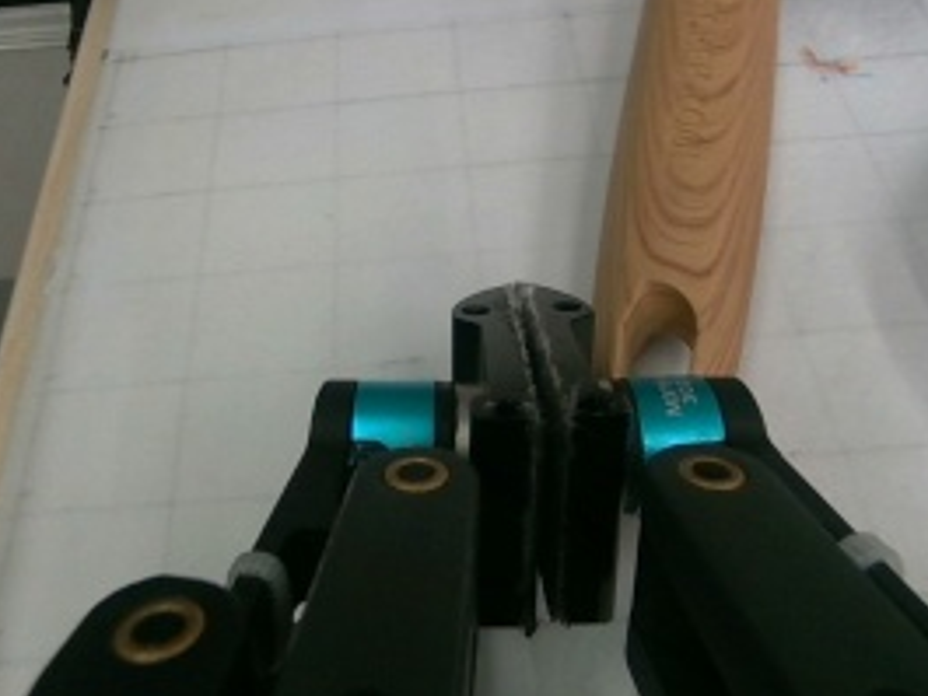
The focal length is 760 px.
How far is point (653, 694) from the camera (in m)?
0.071
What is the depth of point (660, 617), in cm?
7.0
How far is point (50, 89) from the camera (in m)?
1.124
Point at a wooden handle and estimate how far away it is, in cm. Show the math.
Location: (681, 222)
Edges: (622, 132), (768, 151)
Span in the image = sqrt((768 - 622)^2 + (151 - 132)^2) = 147 px
Real span ≈ 2.2 cm
Distance from the camera = focal length * real span / span in the image = 760 * 2.2 / 147 = 11.4 cm
